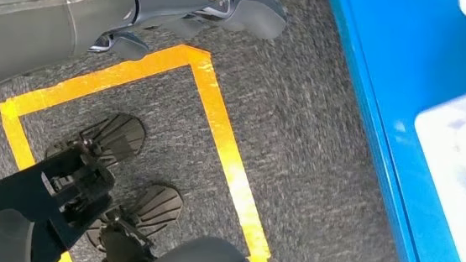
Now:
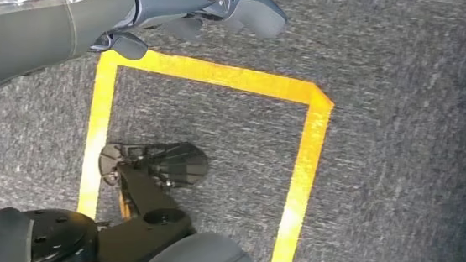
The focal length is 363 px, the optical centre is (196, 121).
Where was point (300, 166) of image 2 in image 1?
[213, 121]
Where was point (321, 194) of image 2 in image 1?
[245, 135]
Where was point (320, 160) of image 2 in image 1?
[226, 106]
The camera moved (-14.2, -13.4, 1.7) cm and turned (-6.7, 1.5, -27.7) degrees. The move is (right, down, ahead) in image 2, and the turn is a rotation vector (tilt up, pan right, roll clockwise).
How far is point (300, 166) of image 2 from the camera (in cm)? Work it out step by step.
Match in image 1: (213, 121)
Lens distortion: small
Without the rotation = (213, 121) rotated by (6.7, -1.5, 27.7) degrees = (212, 86)
Shift in x = 212 - 300 = -88 px
Pixels from centre = 212 - 196 = 16 px
Depth = (focal length * move right - pixels from centre * move ahead) / shift = (363 * (-14.2) - 16 * 1.7) / (-88) = (-5154.6 - 27.2) / (-88) = -5181.8 / (-88) = 58.9 cm
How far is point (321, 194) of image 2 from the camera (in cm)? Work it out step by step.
Match in image 1: (245, 135)
Lens distortion: small
Without the rotation = (245, 135) rotated by (6.7, -1.5, 27.7) degrees = (234, 113)
Shift in x = 234 - 321 = -87 px
Pixels from centre = 234 - 196 = 38 px
Depth = (focal length * move right - pixels from centre * move ahead) / shift = (363 * (-14.2) - 38 * 1.7) / (-87) = (-5154.6 - 64.6) / (-87) = -5219.2 / (-87) = 60.0 cm
